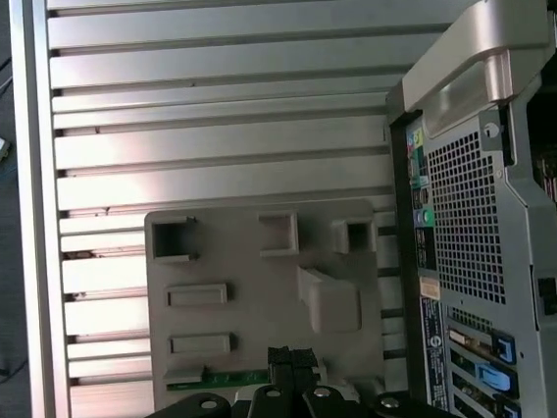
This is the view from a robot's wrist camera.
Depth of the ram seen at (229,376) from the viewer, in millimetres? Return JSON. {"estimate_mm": 352}
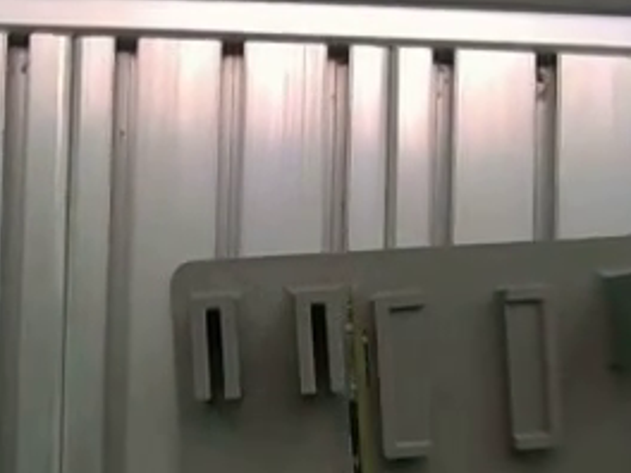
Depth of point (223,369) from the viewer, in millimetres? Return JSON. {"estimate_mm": 333}
